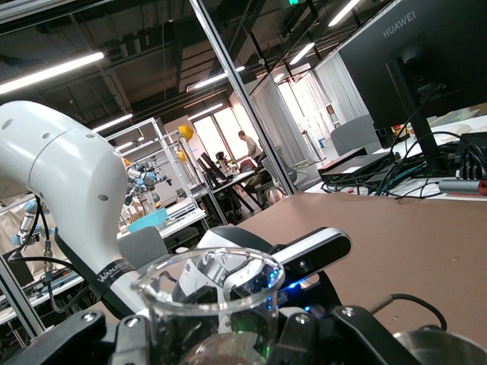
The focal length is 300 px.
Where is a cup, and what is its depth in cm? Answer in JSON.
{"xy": [222, 306], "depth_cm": 9.7}
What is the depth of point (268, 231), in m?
0.98
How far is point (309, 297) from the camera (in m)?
0.21
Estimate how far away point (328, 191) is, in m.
1.10
